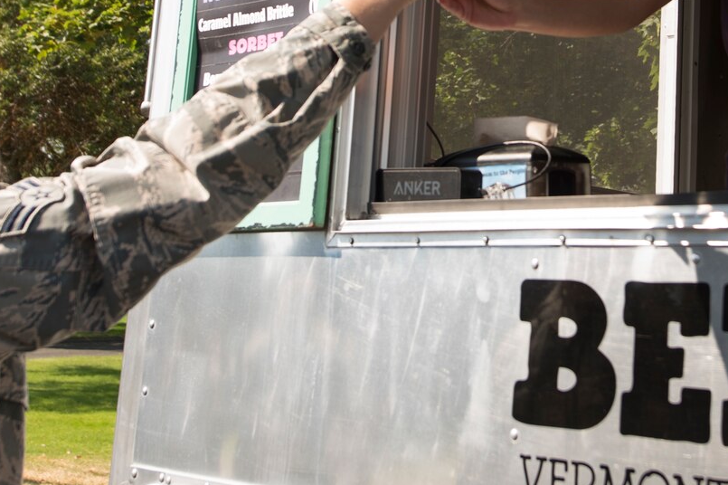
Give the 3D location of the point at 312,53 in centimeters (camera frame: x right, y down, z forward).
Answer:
(-6, -23, 156)

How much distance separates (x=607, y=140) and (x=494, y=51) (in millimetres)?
630

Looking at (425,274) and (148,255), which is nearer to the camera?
(148,255)

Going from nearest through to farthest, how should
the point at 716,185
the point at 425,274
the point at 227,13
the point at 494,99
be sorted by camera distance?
the point at 425,274 → the point at 227,13 → the point at 494,99 → the point at 716,185

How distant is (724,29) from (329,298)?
97 cm

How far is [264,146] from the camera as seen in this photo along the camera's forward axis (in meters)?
1.48

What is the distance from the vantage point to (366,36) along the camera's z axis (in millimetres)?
1603

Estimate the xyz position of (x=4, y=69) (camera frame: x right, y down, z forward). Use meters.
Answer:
(-4.82, -2.36, 17.65)

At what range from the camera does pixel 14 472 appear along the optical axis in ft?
5.80

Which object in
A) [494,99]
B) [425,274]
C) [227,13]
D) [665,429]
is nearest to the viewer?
[665,429]

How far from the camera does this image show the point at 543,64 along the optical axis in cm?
391

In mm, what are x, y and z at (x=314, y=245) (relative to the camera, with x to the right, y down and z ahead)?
(-102, 4, 2738)

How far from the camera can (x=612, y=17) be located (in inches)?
98.7

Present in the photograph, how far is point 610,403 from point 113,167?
3.38ft

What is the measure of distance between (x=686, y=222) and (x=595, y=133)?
2010 mm

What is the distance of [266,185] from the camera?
1519 mm

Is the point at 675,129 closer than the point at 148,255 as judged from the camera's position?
No

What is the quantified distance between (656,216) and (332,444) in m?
0.84

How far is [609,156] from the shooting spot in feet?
13.5

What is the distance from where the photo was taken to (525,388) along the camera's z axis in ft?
7.51

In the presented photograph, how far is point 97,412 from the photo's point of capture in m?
15.6

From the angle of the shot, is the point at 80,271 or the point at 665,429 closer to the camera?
the point at 80,271

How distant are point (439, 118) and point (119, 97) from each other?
1488cm
